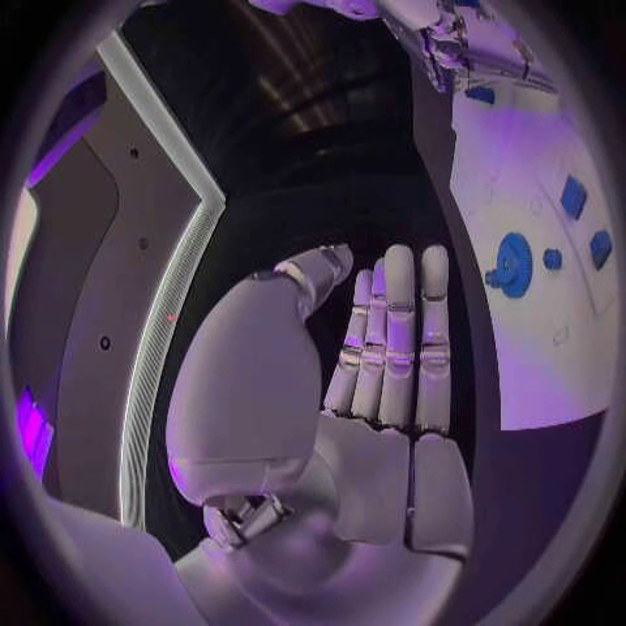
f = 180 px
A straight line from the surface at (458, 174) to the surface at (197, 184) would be 2.188 m long.
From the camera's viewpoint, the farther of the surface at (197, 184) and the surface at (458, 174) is the surface at (197, 184).
